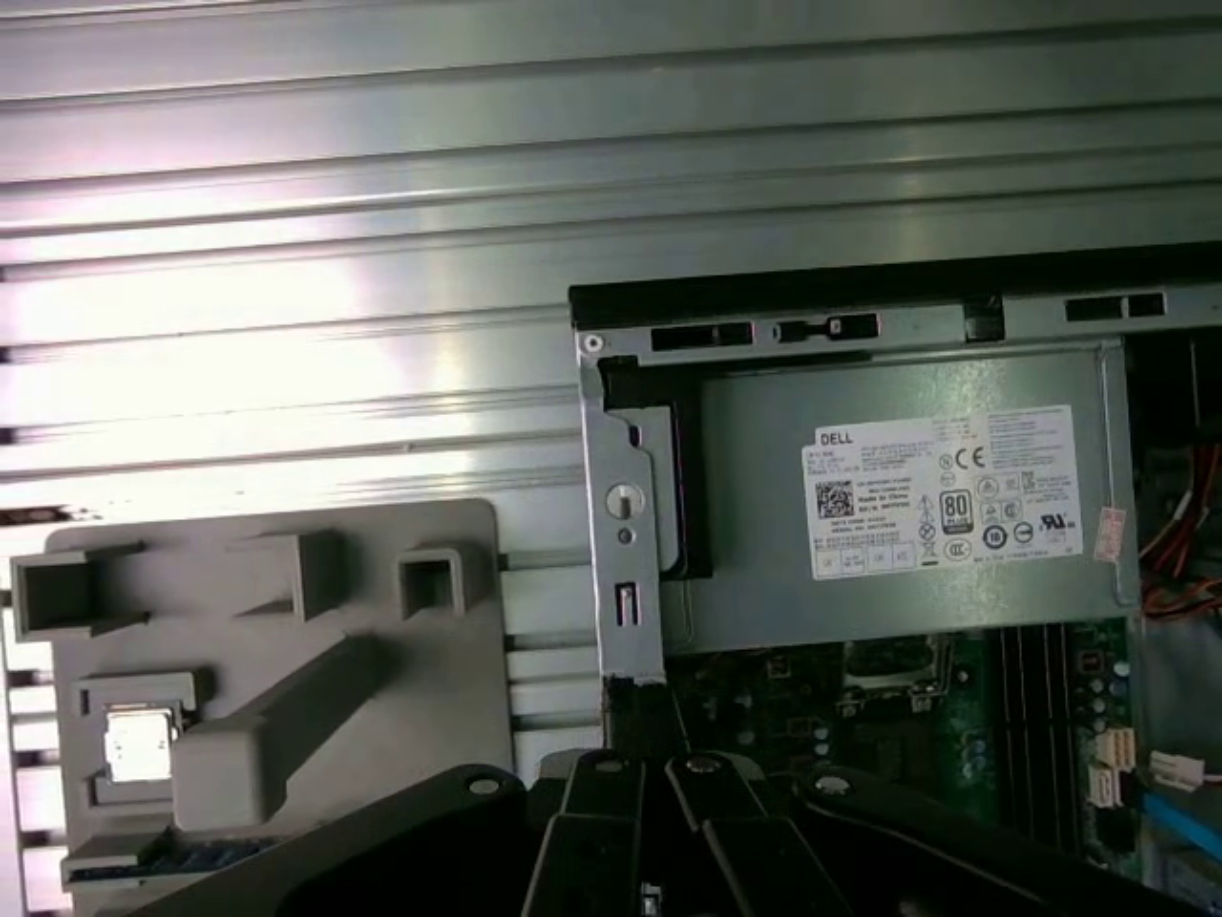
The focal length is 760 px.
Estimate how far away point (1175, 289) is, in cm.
20.2
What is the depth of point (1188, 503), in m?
0.315
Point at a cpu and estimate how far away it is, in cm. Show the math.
Location: (140, 742)
Endpoints: (141, 707), (141, 782)
Apparent size = 782 - 707 = 75 px
Real size: about 3.5 cm
Depth = focal length * real size / apparent size = 760 * 3.5 / 75 = 35.5 cm
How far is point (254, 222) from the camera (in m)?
0.367
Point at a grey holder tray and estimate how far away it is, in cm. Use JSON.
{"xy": [382, 765], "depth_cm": 36.4}
